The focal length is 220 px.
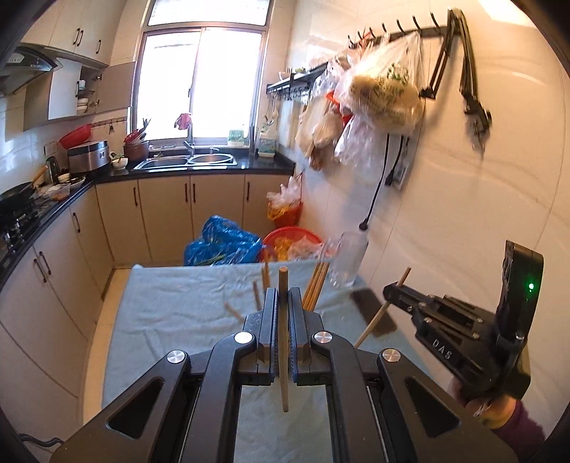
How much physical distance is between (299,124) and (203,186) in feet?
2.523

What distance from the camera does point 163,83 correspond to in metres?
1.350

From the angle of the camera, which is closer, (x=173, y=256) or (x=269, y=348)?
(x=269, y=348)

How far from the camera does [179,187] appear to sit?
1300 millimetres

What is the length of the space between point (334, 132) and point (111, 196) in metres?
1.438

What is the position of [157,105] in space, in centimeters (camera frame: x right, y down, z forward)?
(-111.2, -116.2, 144.5)

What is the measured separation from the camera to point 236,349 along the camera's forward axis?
7.3cm

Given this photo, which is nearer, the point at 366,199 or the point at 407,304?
the point at 407,304

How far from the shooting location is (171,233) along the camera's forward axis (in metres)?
1.438

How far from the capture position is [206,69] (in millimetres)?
1412

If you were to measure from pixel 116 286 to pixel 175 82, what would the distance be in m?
1.763

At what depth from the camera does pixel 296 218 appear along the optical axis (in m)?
1.432

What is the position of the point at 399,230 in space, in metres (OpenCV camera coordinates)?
(0.389, -0.022, 0.663)

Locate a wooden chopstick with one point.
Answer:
(283, 356)

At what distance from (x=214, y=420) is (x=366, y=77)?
25.99 inches

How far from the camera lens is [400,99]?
1.458ft

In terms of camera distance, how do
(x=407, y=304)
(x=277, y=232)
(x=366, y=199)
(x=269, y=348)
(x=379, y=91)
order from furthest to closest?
(x=277, y=232) → (x=366, y=199) → (x=379, y=91) → (x=407, y=304) → (x=269, y=348)

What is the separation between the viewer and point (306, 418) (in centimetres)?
29.3
